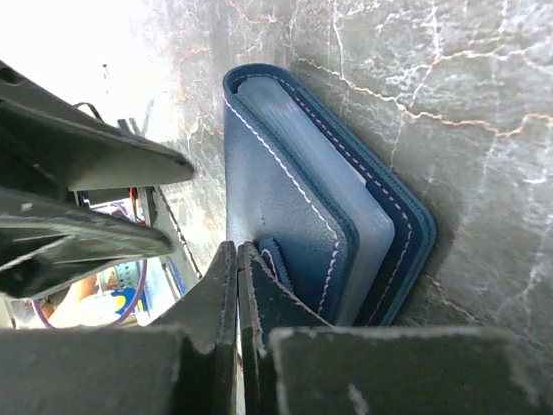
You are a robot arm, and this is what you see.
The spot at pixel [149, 50] lies at roughly 11.4 in from the camera.
Comparing the spot at pixel [289, 43] and the spot at pixel [352, 269], the more distant object is the spot at pixel [289, 43].
The spot at pixel [23, 148] is at a depth of 7.1 in.
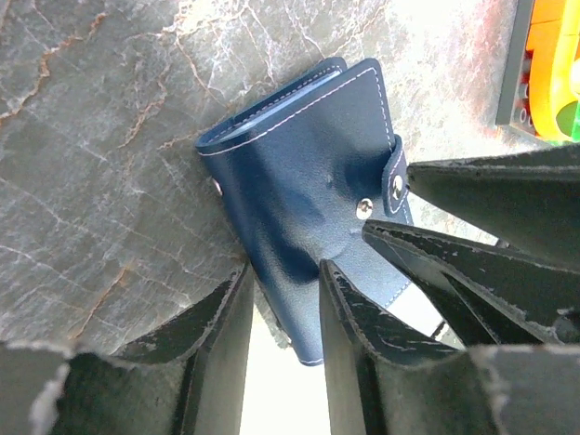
The spot at pixel [360, 296] lies at roughly 4.2 in from the camera.
Comparing the spot at pixel [39, 53] and the spot at pixel [396, 49], the more distant object is the spot at pixel [396, 49].
The spot at pixel [513, 331] is at a depth of 3.8 in.
